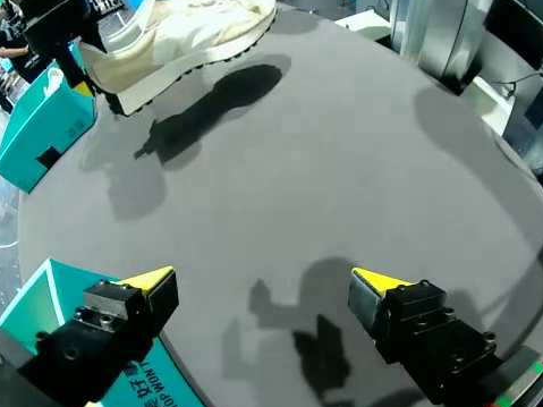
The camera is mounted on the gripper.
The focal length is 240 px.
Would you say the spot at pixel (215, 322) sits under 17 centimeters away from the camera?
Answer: Nope.
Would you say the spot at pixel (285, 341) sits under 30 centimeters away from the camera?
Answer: Yep.
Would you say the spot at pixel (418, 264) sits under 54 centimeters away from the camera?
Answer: Yep.
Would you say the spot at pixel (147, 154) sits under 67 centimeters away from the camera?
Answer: Yep.
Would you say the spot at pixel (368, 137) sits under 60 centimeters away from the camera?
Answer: Yep.
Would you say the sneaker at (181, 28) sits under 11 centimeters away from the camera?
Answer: Nope.
